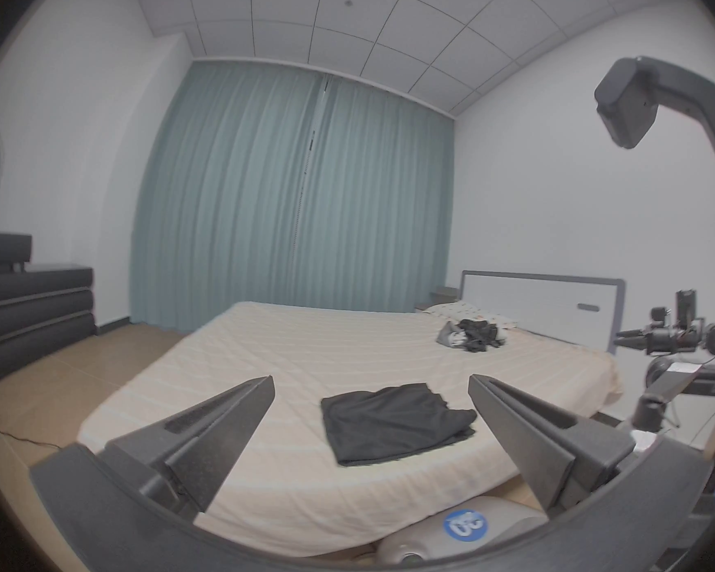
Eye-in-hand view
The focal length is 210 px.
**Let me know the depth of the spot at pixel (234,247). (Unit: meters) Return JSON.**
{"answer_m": 1.73}

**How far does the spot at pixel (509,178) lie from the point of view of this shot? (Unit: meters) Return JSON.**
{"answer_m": 1.47}

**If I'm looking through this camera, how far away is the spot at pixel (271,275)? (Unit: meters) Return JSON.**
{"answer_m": 1.85}

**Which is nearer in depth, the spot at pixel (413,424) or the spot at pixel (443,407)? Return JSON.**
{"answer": "spot at pixel (413,424)"}

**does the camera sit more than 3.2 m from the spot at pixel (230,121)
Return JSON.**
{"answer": false}

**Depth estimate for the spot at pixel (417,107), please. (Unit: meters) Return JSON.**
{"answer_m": 2.00}

